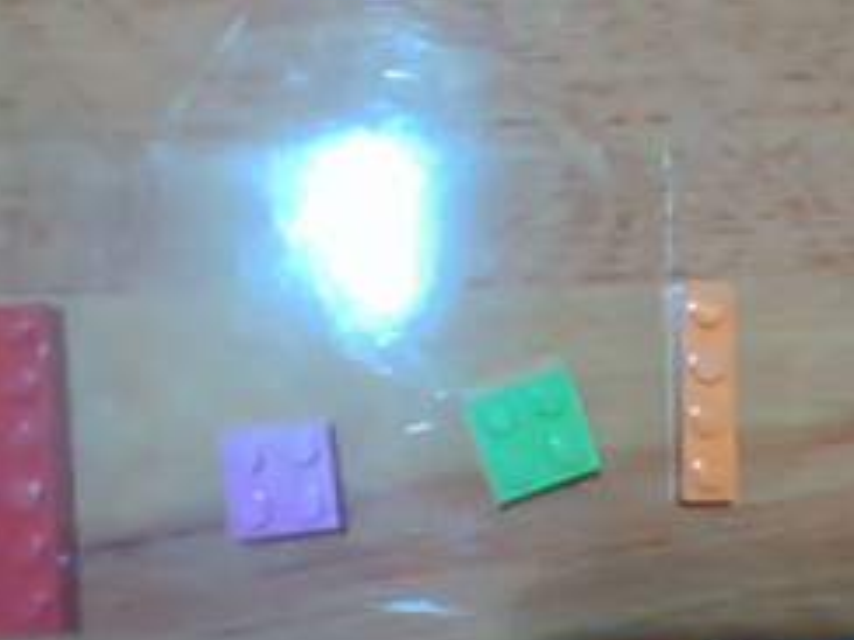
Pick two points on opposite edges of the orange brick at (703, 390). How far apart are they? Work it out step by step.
Real size ~ 3.2 cm
Edges: (701, 284), (707, 501)
Size in pixels = sqrt((707 - 701)**2 + (501 - 284)**2) = 217 px
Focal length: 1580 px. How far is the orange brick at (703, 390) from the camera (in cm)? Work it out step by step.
Distance = focal length * real size / size in pixels = 1580 * 3.2 / 217 = 23.3 cm
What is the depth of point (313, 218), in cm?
23.9
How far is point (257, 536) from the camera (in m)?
0.229
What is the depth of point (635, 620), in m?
0.239
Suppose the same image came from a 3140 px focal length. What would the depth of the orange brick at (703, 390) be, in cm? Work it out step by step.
Distance = focal length * real size / size in pixels = 3140 * 3.2 / 217 = 46.3 cm
